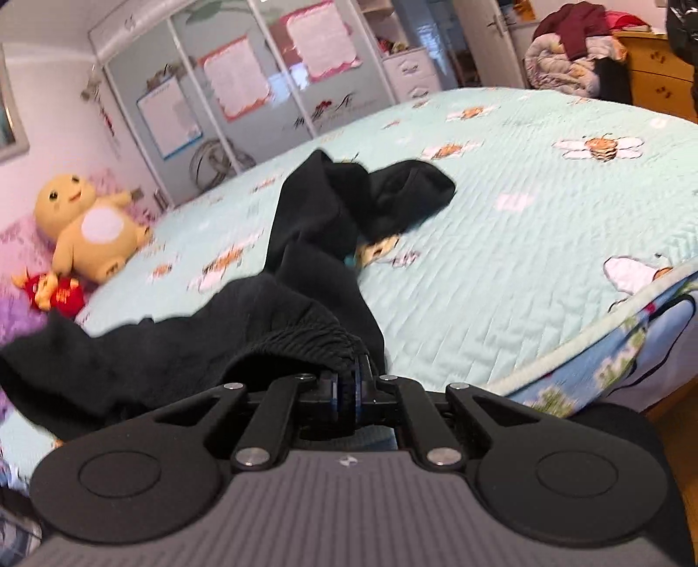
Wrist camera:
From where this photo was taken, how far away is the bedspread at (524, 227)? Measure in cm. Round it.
31 centimeters.
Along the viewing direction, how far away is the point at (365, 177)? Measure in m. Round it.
0.40 meters.
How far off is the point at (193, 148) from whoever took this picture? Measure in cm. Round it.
220 centimeters.
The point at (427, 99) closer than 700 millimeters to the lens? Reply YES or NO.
NO.
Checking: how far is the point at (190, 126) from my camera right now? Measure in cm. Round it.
210 centimeters.
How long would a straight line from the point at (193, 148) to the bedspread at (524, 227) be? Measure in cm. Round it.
259 centimeters.
